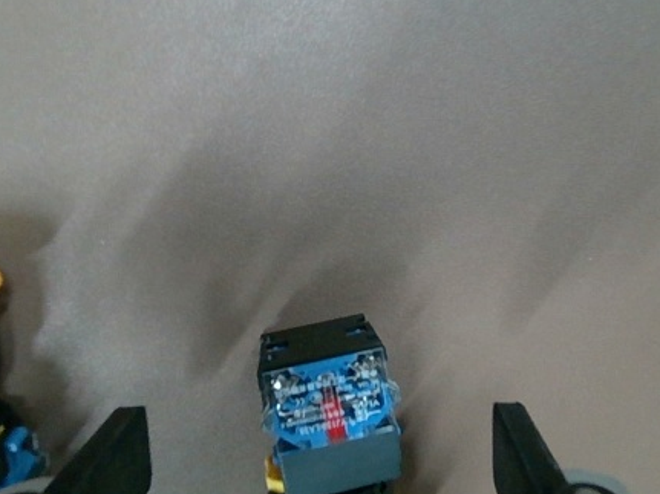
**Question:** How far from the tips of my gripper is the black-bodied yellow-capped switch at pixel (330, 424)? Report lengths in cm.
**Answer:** 1.0 centimeters

